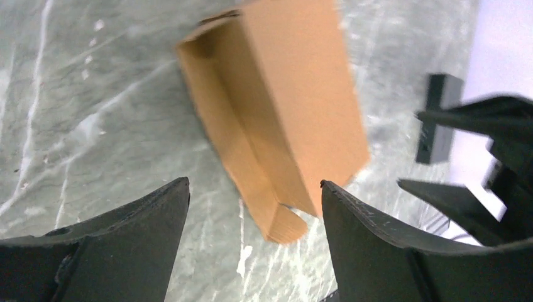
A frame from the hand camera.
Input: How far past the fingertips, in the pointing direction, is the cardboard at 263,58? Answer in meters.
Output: 0.075
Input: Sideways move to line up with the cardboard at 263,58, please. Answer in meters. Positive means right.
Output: 0.004
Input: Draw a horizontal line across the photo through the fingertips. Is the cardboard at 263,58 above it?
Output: yes
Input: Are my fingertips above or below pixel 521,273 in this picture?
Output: above
